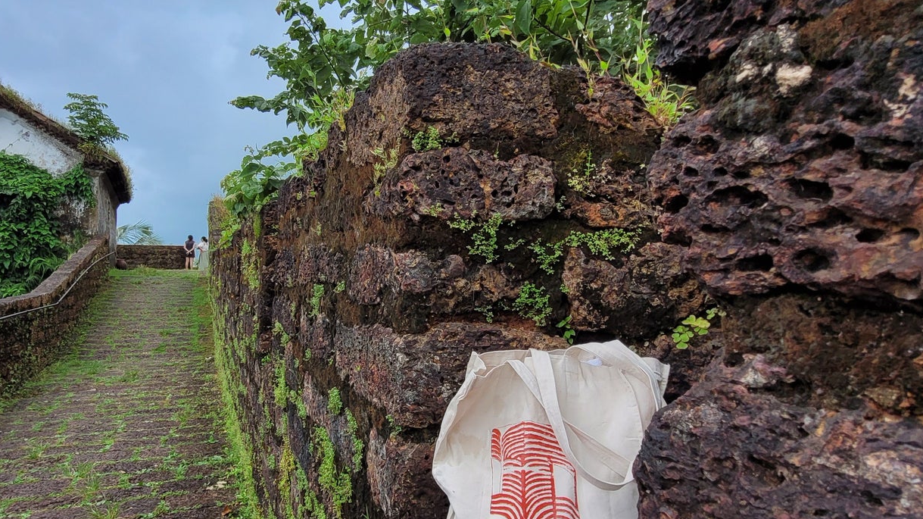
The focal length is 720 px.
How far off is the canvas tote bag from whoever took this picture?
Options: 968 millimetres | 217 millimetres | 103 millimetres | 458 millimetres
968 millimetres
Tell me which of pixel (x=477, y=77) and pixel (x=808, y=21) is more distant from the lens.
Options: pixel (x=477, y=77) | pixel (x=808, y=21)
pixel (x=477, y=77)
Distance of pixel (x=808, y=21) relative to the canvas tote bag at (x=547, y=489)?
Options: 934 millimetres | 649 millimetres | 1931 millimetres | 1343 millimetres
649 millimetres
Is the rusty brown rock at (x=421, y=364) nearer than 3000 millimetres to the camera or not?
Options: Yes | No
Yes
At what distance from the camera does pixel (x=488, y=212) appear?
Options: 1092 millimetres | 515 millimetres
1092 millimetres
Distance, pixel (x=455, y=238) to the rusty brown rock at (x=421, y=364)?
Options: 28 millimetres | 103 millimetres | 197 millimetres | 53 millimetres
197 millimetres
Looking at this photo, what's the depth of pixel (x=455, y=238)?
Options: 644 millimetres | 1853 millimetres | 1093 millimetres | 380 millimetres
1093 millimetres
